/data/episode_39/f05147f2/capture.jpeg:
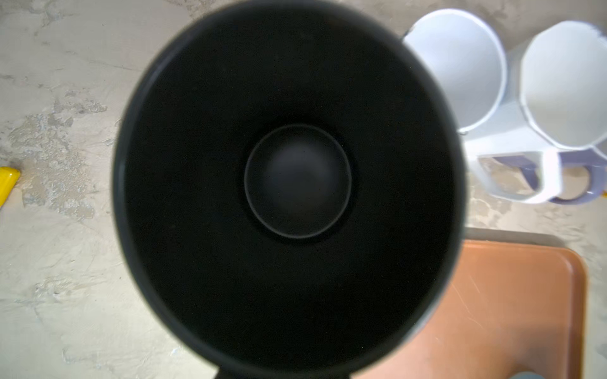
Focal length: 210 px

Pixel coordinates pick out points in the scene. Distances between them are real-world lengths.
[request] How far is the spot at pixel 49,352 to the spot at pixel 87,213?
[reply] 14.0 cm.
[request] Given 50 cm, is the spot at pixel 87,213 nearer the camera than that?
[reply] Yes.
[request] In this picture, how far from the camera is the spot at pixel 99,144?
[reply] 22.8 cm.
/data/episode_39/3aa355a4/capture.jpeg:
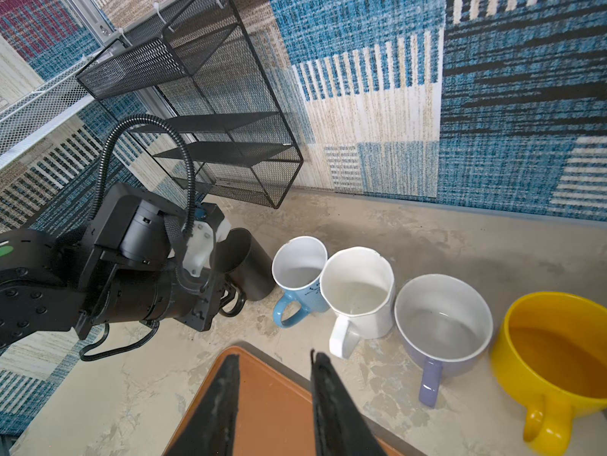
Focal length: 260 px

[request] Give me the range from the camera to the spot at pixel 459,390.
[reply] 31.4 cm.
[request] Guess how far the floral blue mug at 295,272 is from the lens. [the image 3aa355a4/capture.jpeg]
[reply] 40.9 cm.
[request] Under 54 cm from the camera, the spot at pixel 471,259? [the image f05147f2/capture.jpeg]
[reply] Yes.
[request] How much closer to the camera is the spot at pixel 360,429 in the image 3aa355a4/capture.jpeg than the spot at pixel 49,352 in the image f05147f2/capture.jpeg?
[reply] 15.6 cm.
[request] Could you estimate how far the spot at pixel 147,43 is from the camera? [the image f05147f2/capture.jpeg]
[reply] 23.4 cm.
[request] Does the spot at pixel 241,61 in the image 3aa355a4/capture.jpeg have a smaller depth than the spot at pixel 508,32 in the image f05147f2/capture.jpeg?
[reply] No.
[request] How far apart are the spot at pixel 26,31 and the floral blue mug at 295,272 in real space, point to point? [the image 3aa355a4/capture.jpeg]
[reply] 65.8 cm.
